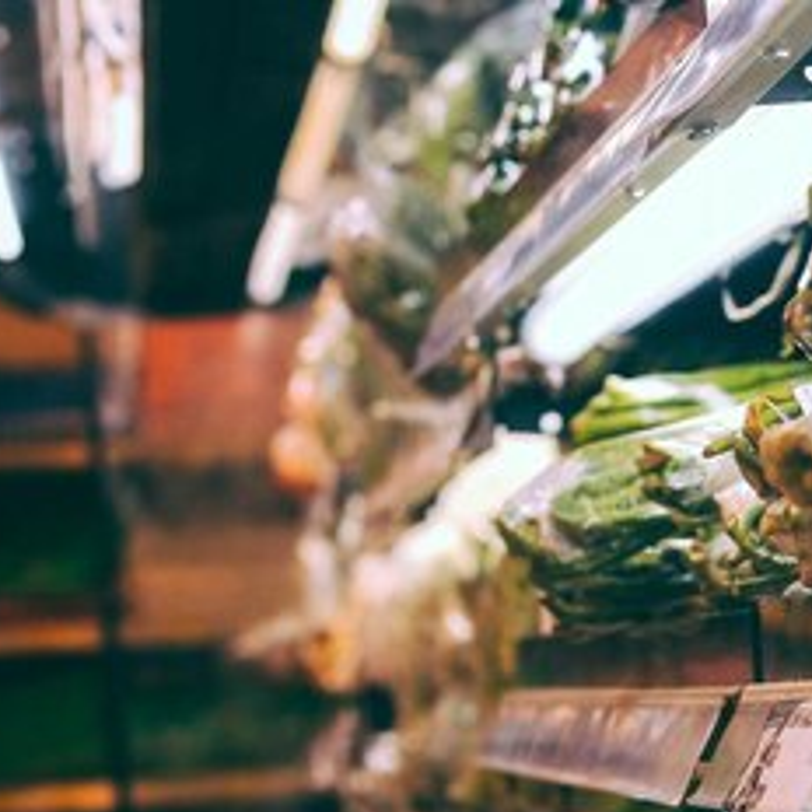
The green onion bundle at 645,537: how wide?
11 centimetres
Determine the distance from the green onion bundle at 645,537 to the fluorescent light tube at 691,229.
20 centimetres
What depth does the camera see the fluorescent light tube at 691,229 at?
214 centimetres
